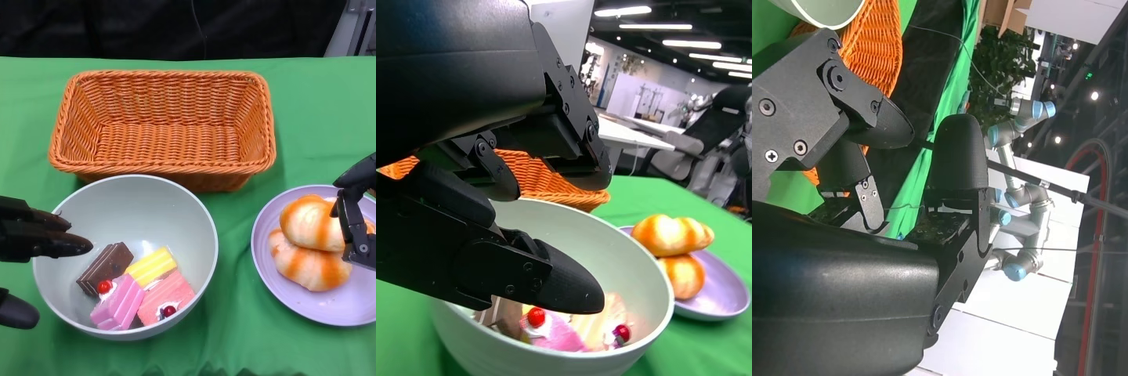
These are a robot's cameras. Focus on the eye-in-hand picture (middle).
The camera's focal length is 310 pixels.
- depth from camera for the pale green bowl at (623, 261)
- 0.317 metres
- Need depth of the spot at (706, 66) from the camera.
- 5.493 metres
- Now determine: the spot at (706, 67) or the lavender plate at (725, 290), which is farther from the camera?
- the spot at (706, 67)
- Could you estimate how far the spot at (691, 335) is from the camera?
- 0.341 metres
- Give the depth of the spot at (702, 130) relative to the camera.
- 2.099 metres
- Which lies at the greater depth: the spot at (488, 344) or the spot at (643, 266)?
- the spot at (643, 266)
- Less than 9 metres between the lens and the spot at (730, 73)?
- yep
